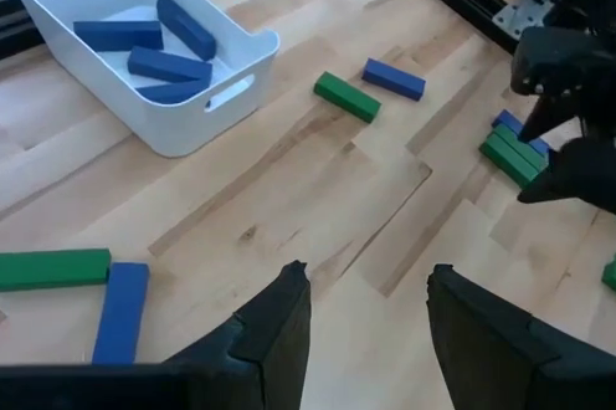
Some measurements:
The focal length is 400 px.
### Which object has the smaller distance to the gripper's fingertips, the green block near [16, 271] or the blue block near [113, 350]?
The blue block.

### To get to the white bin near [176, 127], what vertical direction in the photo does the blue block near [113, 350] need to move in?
Up.

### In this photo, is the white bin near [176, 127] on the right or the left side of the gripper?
Left.

